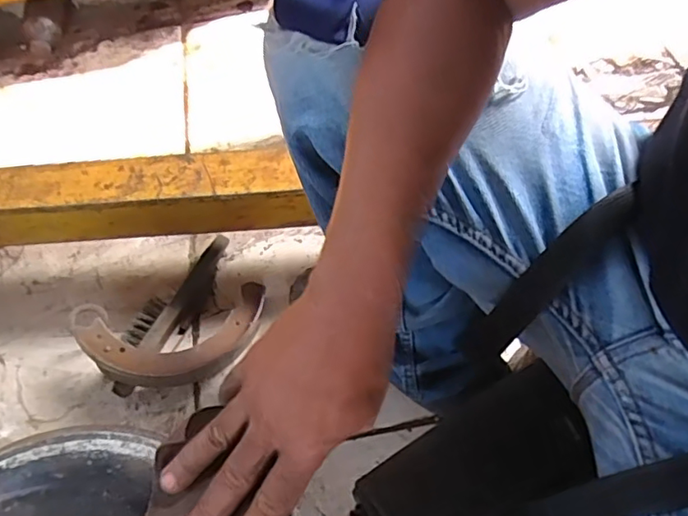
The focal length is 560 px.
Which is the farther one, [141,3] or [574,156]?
[141,3]

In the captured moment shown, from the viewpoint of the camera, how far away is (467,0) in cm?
31.2

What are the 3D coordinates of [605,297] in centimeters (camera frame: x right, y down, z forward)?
(16.6, 2.5, 35.8)

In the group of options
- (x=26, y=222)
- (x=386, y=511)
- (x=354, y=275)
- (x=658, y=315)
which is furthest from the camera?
(x=26, y=222)

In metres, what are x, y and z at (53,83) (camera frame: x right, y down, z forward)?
(-0.514, -0.309, 0.996)

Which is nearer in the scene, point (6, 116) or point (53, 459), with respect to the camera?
point (53, 459)

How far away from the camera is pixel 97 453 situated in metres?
0.357

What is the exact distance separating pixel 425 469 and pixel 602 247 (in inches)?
9.22

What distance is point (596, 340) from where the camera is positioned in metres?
0.360

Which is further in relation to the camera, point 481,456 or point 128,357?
point 128,357

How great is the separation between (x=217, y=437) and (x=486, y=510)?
22.7 centimetres

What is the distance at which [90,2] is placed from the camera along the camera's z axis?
1044mm

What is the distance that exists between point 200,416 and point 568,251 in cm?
25.1

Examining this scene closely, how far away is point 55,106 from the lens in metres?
1.004

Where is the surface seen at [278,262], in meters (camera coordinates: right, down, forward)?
(-0.090, 0.006, 0.775)

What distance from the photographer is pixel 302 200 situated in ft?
2.088

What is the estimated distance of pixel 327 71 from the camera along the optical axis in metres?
0.388

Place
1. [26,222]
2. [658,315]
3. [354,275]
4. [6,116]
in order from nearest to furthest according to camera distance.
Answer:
[354,275] → [658,315] → [26,222] → [6,116]

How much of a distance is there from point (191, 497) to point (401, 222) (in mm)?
207

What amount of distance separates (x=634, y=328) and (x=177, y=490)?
294 mm

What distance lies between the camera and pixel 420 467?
0.469 metres

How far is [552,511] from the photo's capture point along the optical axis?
359 millimetres

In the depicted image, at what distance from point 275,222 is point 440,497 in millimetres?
361
